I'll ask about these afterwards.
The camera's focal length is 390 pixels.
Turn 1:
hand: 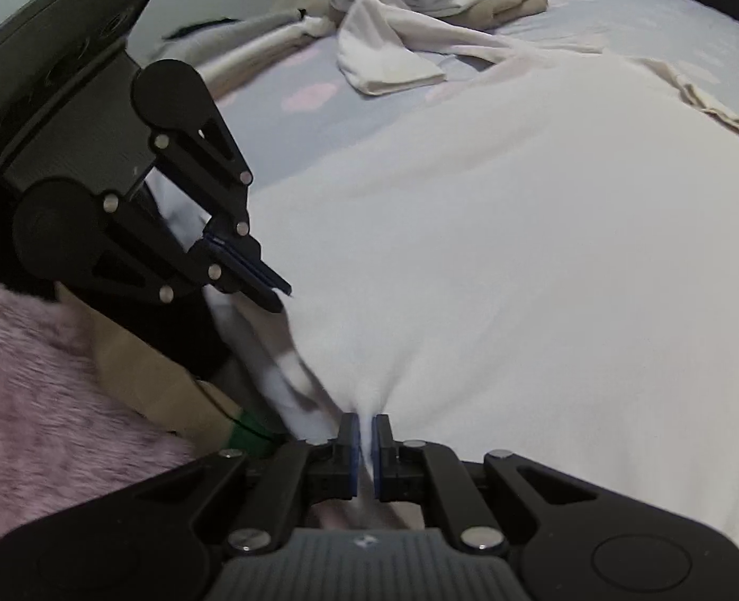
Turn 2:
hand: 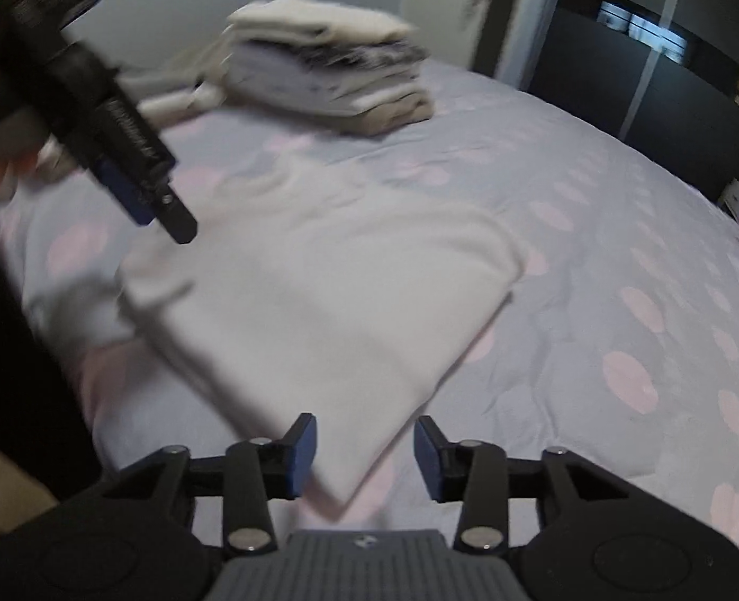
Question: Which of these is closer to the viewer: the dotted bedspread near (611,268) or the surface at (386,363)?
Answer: the surface at (386,363)

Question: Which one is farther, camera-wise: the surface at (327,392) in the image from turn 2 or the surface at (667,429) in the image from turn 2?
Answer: the surface at (667,429) in the image from turn 2

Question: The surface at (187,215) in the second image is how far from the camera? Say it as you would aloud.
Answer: twenty centimetres

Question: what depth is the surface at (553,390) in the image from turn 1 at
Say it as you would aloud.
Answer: nineteen centimetres

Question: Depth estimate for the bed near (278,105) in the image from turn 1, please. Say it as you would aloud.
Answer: forty-seven centimetres

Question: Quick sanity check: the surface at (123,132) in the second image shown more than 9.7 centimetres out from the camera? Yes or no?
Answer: yes

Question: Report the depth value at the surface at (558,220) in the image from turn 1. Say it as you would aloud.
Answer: twenty-six centimetres

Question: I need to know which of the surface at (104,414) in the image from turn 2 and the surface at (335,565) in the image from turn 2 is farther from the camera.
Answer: the surface at (104,414) in the image from turn 2

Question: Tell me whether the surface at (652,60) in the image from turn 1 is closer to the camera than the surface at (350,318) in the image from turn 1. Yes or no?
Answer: no

